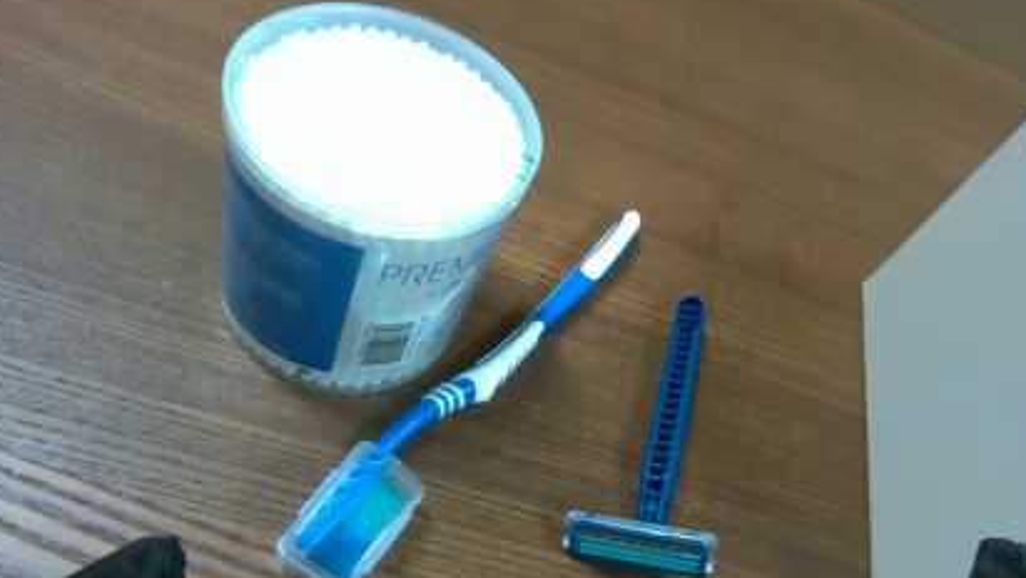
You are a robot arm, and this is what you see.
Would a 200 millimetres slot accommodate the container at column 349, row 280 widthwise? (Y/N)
Y
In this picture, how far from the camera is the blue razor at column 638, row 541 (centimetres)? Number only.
23.7
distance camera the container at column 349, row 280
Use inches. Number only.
7.9
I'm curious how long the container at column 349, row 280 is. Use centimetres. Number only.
10.8
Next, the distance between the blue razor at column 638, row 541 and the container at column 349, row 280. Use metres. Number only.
0.112
